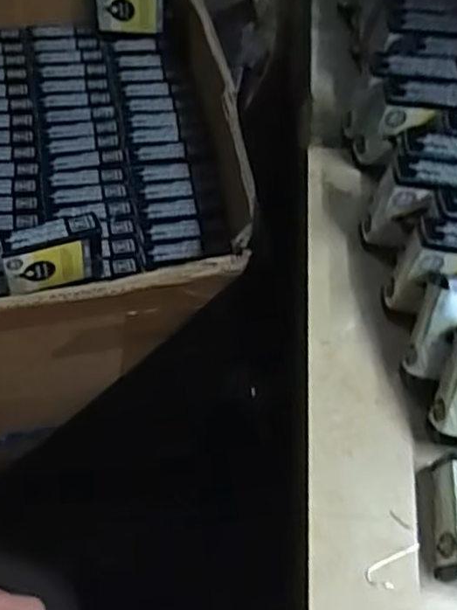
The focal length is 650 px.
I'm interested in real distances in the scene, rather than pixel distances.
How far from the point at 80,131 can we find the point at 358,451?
371mm

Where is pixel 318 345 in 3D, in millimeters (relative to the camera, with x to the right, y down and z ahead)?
(46, 22, 361)

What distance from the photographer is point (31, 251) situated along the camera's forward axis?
431mm

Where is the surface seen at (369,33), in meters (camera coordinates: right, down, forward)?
(0.090, -0.182, 0.467)

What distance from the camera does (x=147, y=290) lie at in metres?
0.426

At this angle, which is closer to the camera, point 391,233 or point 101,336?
point 391,233

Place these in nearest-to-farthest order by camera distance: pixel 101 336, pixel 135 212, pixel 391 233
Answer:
1. pixel 391 233
2. pixel 101 336
3. pixel 135 212

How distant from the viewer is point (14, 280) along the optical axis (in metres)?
0.444

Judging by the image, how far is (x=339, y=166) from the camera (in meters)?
0.434

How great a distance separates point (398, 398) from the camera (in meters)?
0.353

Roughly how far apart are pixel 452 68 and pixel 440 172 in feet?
0.280

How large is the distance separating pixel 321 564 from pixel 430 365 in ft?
0.365

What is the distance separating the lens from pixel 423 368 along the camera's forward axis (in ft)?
1.127

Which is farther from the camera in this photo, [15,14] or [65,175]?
[15,14]

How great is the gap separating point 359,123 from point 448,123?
0.186ft

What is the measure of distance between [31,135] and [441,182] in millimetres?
350

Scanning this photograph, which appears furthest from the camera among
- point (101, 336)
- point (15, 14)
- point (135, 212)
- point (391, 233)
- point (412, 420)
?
point (15, 14)

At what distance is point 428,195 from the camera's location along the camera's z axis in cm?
36.4

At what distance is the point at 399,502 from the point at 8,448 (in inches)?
17.89

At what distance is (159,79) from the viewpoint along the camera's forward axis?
608 millimetres

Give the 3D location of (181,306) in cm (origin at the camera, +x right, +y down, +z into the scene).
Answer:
(-3.5, 0.1, 46.0)

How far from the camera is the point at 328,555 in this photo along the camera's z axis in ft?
0.998

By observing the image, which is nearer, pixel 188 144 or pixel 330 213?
pixel 330 213
